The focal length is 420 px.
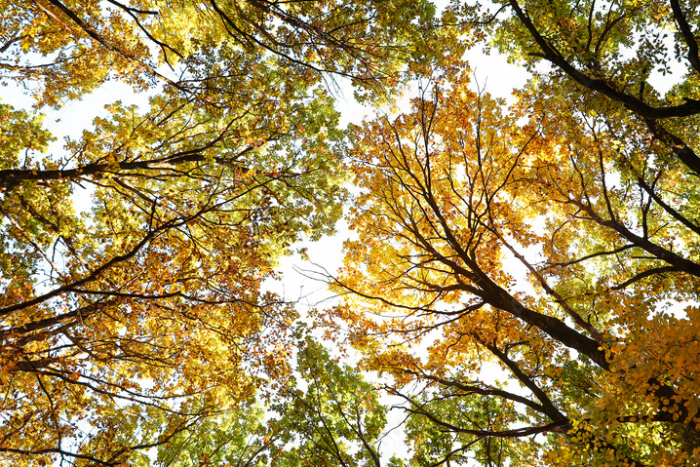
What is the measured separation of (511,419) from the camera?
8270mm

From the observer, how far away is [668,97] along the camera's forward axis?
7.89 meters

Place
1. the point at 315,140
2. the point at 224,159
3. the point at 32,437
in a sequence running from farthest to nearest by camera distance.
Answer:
the point at 315,140 > the point at 224,159 > the point at 32,437

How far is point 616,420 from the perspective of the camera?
14.4 ft

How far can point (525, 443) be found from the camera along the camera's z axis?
28.6ft

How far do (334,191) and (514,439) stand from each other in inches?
256

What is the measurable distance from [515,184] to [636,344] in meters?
4.32

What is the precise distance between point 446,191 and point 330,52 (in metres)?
3.41

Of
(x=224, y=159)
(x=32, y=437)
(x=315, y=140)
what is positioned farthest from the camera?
(x=315, y=140)

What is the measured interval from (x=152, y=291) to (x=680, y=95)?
9.32 m

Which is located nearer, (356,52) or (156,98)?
(356,52)

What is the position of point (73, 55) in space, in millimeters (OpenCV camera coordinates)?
(-4459, -2855, 6615)

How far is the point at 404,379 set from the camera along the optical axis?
6676 millimetres

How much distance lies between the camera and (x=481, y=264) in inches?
288

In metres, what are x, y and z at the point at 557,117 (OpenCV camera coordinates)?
(3.48, -1.95, 7.29)

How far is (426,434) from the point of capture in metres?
8.19

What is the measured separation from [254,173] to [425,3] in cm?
399

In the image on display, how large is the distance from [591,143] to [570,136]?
1.62 feet

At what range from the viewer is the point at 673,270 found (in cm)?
670

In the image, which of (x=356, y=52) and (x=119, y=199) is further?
(x=119, y=199)

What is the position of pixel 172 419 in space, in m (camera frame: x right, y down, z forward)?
(-2.76, 2.88, 6.18)

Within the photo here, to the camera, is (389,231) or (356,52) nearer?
(356,52)

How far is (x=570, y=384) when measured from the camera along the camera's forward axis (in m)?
7.76
